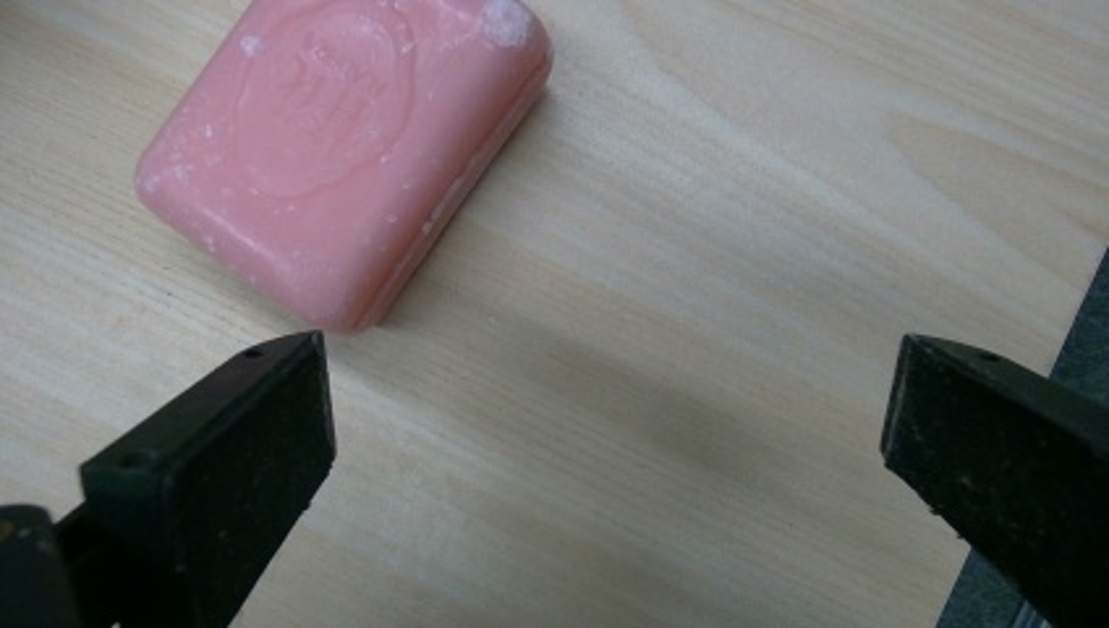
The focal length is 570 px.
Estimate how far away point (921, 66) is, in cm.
13.3
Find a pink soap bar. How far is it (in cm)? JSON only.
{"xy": [359, 98], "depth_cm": 10.7}
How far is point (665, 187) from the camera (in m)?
0.13
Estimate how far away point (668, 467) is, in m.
0.13
